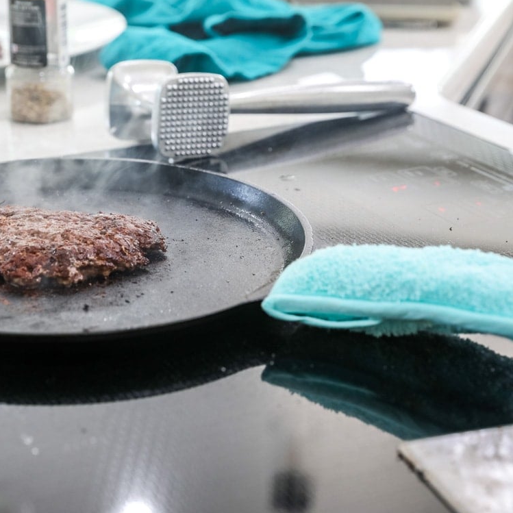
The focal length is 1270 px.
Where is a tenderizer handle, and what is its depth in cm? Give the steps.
Location: (325, 97)
Opposite edges: (229, 102), (414, 94)
Apparent size = √((414 − 229)² + (102 − 94)²) = 185 px
Actual size ≈ 13.1 cm
Distance = focal length × actual size ÷ apparent size = 1270 × 13.1 ÷ 185 = 89.9 cm
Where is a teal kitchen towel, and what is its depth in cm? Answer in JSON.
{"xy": [226, 25], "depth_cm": 110.7}
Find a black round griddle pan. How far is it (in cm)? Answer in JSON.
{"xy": [131, 303], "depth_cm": 65.1}
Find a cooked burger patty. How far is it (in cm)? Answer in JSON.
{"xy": [48, 244], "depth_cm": 66.5}
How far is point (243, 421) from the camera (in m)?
0.585
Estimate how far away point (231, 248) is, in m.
0.706
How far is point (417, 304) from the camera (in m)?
0.610
